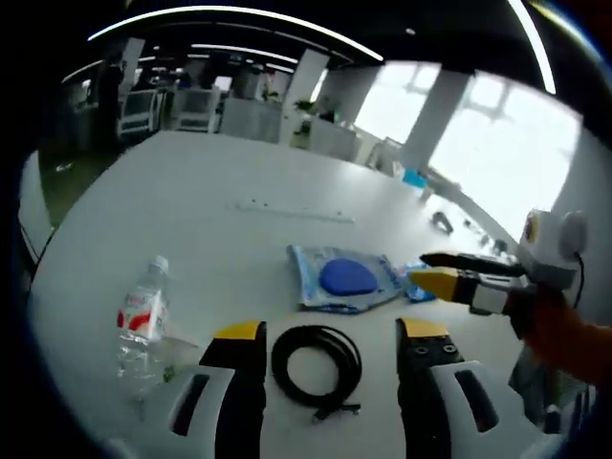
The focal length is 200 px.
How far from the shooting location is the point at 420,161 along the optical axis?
102.11 inches

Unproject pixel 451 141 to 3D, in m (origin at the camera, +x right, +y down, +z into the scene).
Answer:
(1.672, -1.259, 2.100)

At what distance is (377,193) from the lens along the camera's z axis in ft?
2.688

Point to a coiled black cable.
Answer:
[316, 363]

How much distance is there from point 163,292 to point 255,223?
0.236 m

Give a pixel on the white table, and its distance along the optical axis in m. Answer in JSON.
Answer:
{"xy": [191, 220], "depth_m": 0.317}

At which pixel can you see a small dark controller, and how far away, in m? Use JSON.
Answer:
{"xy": [442, 223], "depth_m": 0.871}

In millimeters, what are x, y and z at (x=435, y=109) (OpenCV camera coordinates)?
(1634, -1881, 2263)

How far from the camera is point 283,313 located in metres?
0.258

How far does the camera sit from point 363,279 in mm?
353

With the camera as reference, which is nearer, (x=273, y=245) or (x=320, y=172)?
(x=273, y=245)

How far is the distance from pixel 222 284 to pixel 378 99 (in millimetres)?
4367

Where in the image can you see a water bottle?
[139, 321]

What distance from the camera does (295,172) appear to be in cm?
67.2

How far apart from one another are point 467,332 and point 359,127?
4.365 metres

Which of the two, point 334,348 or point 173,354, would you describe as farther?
point 334,348

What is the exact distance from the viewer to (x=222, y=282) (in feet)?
0.833

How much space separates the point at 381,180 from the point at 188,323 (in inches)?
41.67

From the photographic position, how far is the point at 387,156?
5.537ft

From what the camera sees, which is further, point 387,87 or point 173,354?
point 387,87

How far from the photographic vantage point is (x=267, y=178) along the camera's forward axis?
0.557 metres

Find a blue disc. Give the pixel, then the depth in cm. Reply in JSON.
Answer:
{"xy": [346, 277], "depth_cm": 34.0}

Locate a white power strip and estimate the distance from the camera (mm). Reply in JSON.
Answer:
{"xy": [292, 210], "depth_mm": 467}
